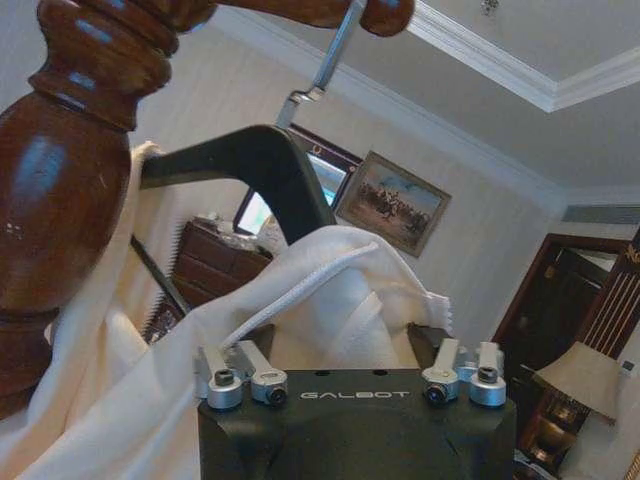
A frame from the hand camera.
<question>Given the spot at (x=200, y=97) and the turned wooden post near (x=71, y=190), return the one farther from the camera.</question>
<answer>the spot at (x=200, y=97)</answer>
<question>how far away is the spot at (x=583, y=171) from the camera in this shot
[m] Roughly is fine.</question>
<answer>~2.98 m</answer>
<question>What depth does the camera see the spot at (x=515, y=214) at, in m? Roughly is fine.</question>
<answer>~3.50 m</answer>
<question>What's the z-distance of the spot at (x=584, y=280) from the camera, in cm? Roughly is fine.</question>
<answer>~314 cm</answer>
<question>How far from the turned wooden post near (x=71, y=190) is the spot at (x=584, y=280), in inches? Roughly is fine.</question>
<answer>~146 in</answer>
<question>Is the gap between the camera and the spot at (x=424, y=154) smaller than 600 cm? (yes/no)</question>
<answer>yes</answer>
